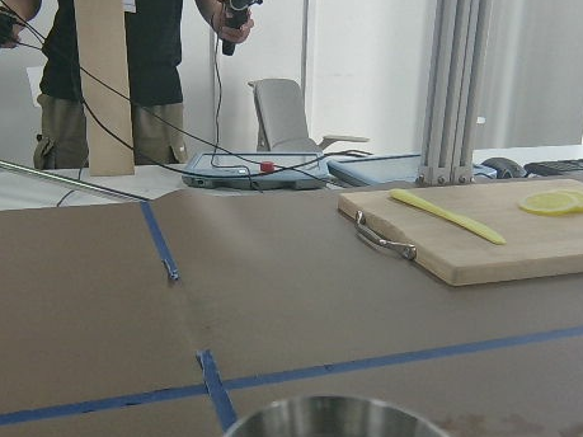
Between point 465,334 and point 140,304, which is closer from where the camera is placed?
point 465,334

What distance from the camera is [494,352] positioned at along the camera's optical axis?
0.383 metres

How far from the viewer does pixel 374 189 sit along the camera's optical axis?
751 mm

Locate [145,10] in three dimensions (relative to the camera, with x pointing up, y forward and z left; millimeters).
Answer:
(560, 1599, 394)

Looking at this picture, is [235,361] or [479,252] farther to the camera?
[479,252]

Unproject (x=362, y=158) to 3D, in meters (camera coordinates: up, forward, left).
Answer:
(0.133, 1.323, -0.157)

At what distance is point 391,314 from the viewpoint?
0.430 metres

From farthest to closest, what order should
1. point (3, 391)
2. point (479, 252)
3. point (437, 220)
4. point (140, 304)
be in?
point (437, 220) → point (479, 252) → point (140, 304) → point (3, 391)

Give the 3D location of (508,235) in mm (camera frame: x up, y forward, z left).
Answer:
(-16, 555, -200)

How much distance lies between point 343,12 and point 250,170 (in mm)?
1717

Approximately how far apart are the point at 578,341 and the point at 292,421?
262 mm

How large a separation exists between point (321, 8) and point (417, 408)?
2535 mm

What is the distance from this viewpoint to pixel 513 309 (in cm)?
44.3

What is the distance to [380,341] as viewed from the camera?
0.392m

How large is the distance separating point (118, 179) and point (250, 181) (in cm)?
28.7

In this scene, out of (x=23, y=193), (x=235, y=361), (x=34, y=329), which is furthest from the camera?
(x=23, y=193)

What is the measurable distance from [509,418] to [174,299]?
24.5 cm

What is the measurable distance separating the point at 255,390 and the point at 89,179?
0.977 metres

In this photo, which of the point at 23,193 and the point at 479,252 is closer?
the point at 479,252

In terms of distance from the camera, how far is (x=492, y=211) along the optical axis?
63.2 centimetres

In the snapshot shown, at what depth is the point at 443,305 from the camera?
44.7 centimetres

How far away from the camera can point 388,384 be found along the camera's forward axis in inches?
13.50

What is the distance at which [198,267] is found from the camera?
0.504m
